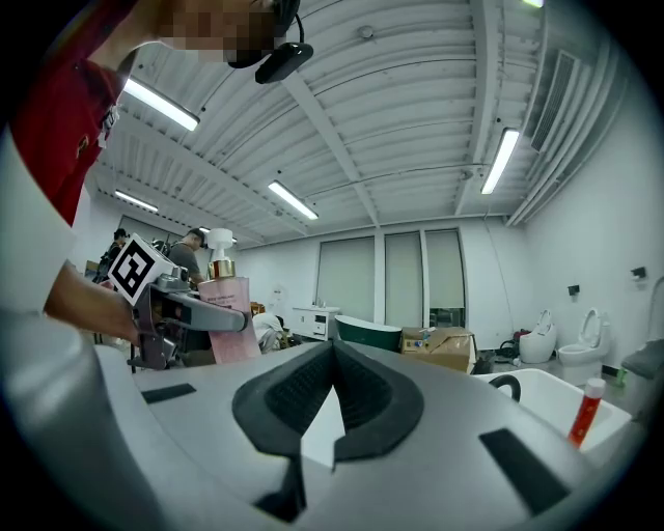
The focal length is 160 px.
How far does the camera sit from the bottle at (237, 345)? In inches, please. 6.6 in.
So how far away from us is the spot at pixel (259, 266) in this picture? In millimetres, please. 5289 mm.
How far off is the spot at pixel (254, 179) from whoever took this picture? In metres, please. 2.432 m.
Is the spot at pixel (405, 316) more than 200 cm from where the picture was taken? Yes.
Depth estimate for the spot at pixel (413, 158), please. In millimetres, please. 1827 mm.
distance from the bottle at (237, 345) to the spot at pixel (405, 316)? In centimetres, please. 345.2 cm.
